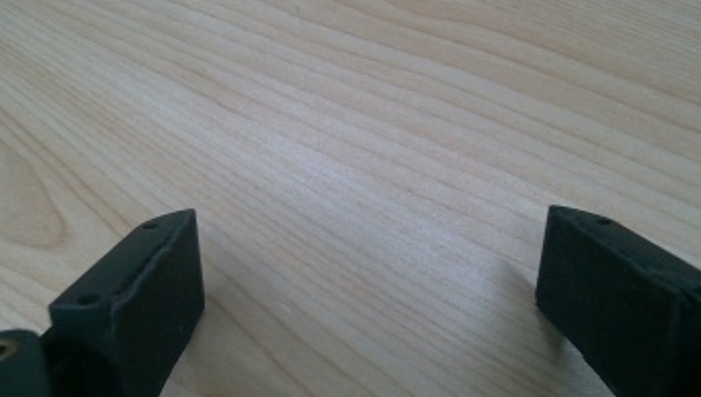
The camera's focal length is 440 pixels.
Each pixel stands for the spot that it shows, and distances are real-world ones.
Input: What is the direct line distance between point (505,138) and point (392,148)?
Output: 33 millimeters
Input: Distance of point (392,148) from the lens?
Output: 124 millimeters
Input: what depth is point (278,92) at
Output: 133 millimeters
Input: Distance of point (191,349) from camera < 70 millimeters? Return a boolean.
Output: false
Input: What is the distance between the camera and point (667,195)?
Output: 122 millimeters
